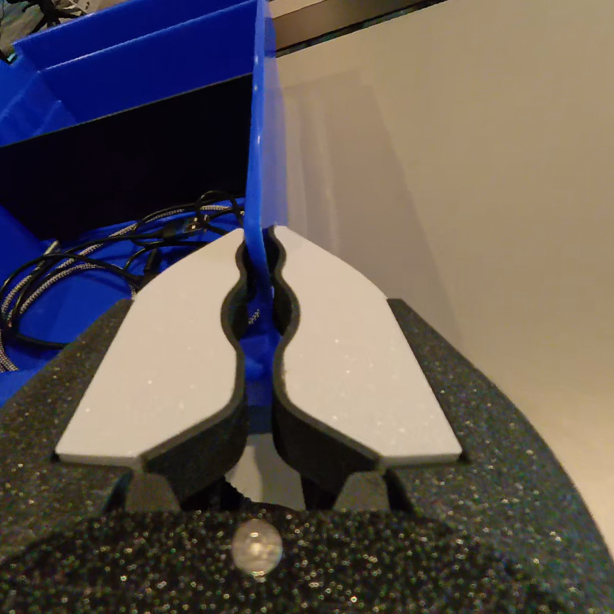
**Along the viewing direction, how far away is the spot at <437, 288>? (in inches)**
Approximately 8.0 in.

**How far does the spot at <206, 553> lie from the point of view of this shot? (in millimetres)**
Roughly 51 mm from the viewpoint.

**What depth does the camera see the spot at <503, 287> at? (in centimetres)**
Around 19.7 cm.

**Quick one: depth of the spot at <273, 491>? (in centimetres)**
Depth: 16.6 cm.

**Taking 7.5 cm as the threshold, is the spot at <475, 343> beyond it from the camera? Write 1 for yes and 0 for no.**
1

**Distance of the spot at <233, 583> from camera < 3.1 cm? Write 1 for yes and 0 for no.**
0

